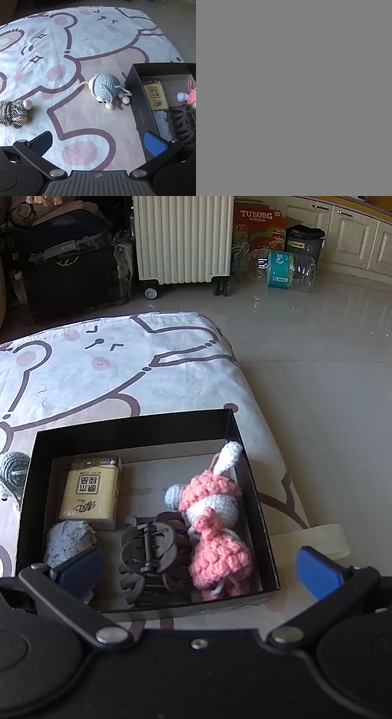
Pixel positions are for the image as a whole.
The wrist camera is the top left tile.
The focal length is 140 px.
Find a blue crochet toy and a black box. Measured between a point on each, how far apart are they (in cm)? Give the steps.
Blue crochet toy: pixel (108, 89), depth: about 23.5 cm
Black box: pixel (137, 111), depth: about 24.3 cm
Gap in the image plane: about 6.7 cm
Depth gap = 24.3 - 23.5 = 0.8 cm
Distance = sqrt(gap in the image plane^2 + depth gap^2) = sqrt(6.7^2 + 0.8^2) = 6.7 cm
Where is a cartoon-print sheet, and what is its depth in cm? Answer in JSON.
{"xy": [43, 48], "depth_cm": 33.1}
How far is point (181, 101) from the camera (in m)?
0.281
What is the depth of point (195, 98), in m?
0.248
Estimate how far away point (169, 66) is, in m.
0.262
